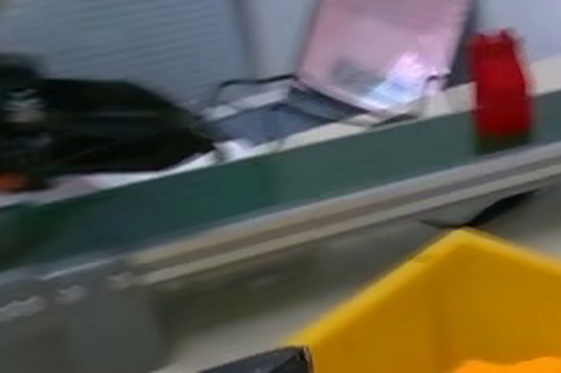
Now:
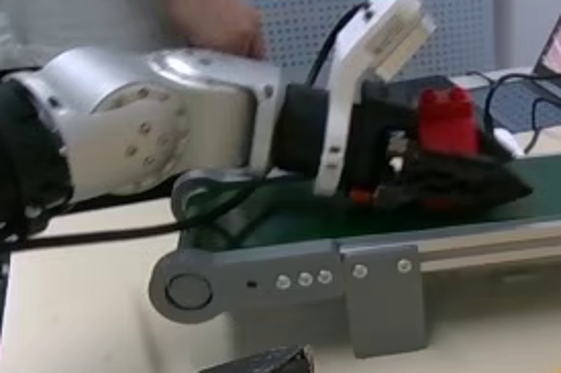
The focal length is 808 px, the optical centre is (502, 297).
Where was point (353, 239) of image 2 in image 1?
[56, 263]
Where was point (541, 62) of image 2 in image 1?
[293, 82]
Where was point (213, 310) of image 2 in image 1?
out of view
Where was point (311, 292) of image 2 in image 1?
[16, 328]
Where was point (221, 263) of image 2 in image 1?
out of view
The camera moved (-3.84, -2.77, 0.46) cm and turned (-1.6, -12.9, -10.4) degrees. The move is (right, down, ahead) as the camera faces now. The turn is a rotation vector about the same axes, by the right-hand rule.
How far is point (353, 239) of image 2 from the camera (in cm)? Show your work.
Match in image 1: (56, 263)
Lens distortion: small
With the camera's turn undone = (56, 263) rotated by (1.6, 12.9, 10.4) degrees = (282, 187)
Disparity in x = 282 - 353 = -71 px
Pixels from centre = 282 - 502 = -220 px
Depth = (focal length * move right - pixels from centre * move ahead) / disparity = (808 * (-3.84) - (-220) * 0.46) / (-71) = (-3102.72 - (-101.2)) / (-71) = -3001.52 / (-71) = 42.3 cm
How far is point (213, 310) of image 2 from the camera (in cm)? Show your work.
Match in image 1: out of view, so can't triangulate
Depth by eye ≈ 40.3 cm
